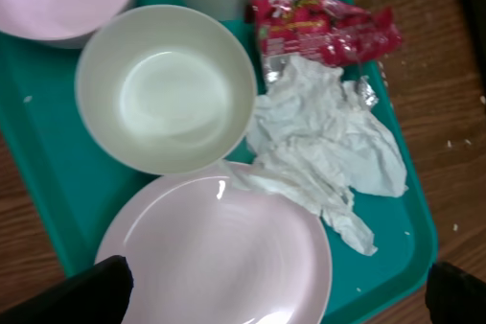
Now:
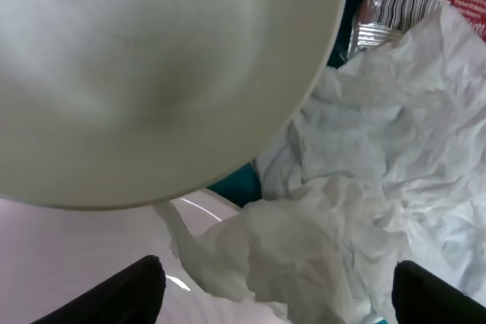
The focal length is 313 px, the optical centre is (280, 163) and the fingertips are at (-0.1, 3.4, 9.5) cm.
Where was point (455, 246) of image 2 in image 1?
[364, 149]
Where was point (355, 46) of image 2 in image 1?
[268, 83]
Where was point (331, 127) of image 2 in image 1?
[275, 117]
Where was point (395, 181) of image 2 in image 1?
[316, 129]
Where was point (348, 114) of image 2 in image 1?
[280, 110]
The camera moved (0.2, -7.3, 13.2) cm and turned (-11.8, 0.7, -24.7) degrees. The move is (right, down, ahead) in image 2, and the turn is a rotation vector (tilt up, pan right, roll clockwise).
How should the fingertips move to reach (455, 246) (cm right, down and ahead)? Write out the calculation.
Same point in image 1: (364, 149)
Lens distortion: small
Without the rotation = (364, 149) rotated by (11.8, -0.7, 24.7) degrees = (373, 122)
Disparity in y = 122 - 246 = -124 px
Pixels from centre = 122 - 163 = -41 px
Depth = (focal length · move down - pixels from centre · move ahead) / disparity = (313 · (-7.3) - (-41) · 13.2) / (-124) = (-2284.9 - (-541.2)) / (-124) = -1743.7 / (-124) = 14.1 cm
Right of the camera ≈ 8.1 cm
Down from the camera ≈ 3.8 cm
Offset = (right, down, depth) - fingertips = (8.1, 3.8, 14.1) - (-0.1, 3.4, 9.5) = (8.2, 0.4, 4.6) cm
Is that point where the fingertips would close? no
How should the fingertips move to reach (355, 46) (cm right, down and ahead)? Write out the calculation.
Same point in image 1: (268, 83)
Lens distortion: small
Without the rotation = (268, 83) rotated by (11.8, -0.7, 24.7) degrees = (315, 13)
Disparity in x = 315 - 355 = -40 px
Pixels from centre = 315 - 280 = 35 px
Depth = (focal length · move right - pixels from centre · move ahead) / disparity = (313 · 0.2 - 35 · 13.2) / (-40) = (62.6 - 462) / (-40) = -399.4 / (-40) = 10.0 cm
Right of the camera = (x - centre x) · depth / focal length = (355 - 280) · 10.0 / 313 = 2.4 cm
Down from the camera = (y - centre y) · depth / focal length = (46 - 163) · 10.0 / 313 = -3.7 cm
Offset = (right, down, depth) - fingertips = (2.4, -3.7, 10.0) - (-0.1, 3.4, 9.5) = (2.5, -7.1, 0.5) cm
Is that point where the fingertips would close? no
